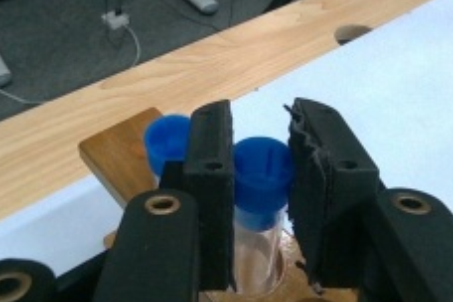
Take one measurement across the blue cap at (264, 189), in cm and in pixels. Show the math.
True size ~ 2.1 cm
Opposite edges: (264, 138), (264, 229)
Size in the image = 229 - 138 = 91 px
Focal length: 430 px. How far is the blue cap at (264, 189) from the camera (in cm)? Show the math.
Distance = focal length * true size / size in the image = 430 * 2.1 / 91 = 9.9 cm
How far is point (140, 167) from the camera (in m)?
0.155
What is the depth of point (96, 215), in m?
0.239
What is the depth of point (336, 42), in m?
0.408
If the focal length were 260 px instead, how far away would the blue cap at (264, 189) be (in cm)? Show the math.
Distance = focal length * true size / size in the image = 260 * 2.1 / 91 = 6.0 cm
